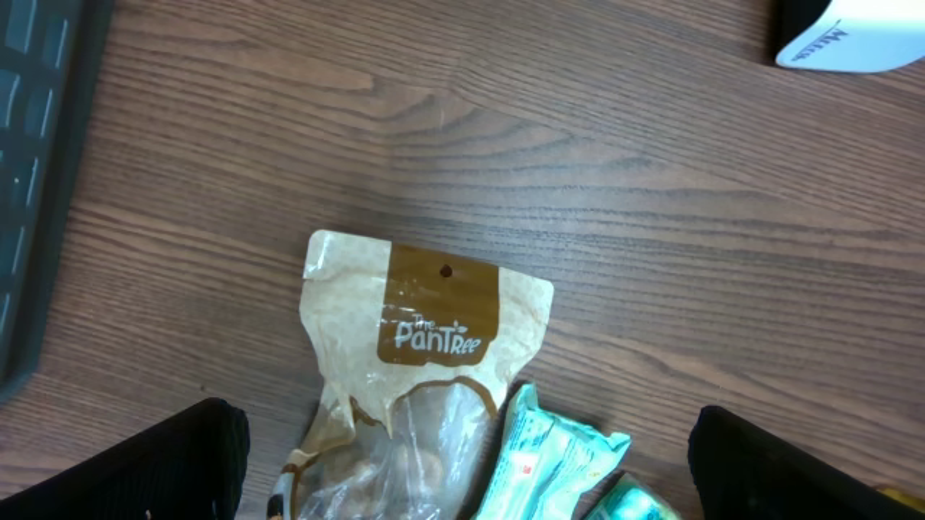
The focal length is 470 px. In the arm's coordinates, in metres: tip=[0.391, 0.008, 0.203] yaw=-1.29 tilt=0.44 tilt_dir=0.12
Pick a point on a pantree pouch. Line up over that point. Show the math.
Pantree pouch: at (425, 319)
Going straight down, the gripper lands at: (439, 318)
Offset right in the image ≈ -0.008 m
Offset up in the image ≈ -0.001 m
Image right, in the arm's axes = (cos(yaw), sin(yaw)) = (cos(-1.29), sin(-1.29)) = (0.277, -0.961)
Image up, in the arm's axes = (-sin(yaw), cos(yaw)) = (0.961, 0.277)
Move = offset right × image right + offset up × image up = -0.008 × (0.277, -0.961) + (-0.001) × (0.961, 0.277) = (-0.003, 0.007) m
Target = tip + move = (0.391, 0.008) + (-0.003, 0.007) = (0.388, 0.015) m
Distance to move = √((-0.003)² + 0.007²) = 0.008 m
Lined up already (within 0.02 m)? 0.008 < 0.02, so yes
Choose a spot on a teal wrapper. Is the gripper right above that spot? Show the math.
Teal wrapper: at (638, 499)
Going straight down, the gripper lands at: (439, 318)
Offset right in the image ≈ 0.124 m
Offset up in the image ≈ -0.117 m
Image right, in the arm's axes = (cos(yaw), sin(yaw)) = (cos(-1.29), sin(-1.29)) = (0.277, -0.961)
Image up, in the arm's axes = (-sin(yaw), cos(yaw)) = (0.961, 0.277)
Move = offset right × image right + offset up × image up = 0.124 × (0.277, -0.961) + (-0.117) × (0.961, 0.277) = (-0.078, -0.152) m
Target = tip + move = (0.391, 0.008) + (-0.078, -0.152) = (0.313, -0.144) m
Distance to move = √((-0.078)² + (-0.152)²) = 0.171 m
Lined up (within 0.02 m)? 0.171 ≥ 0.02, so no
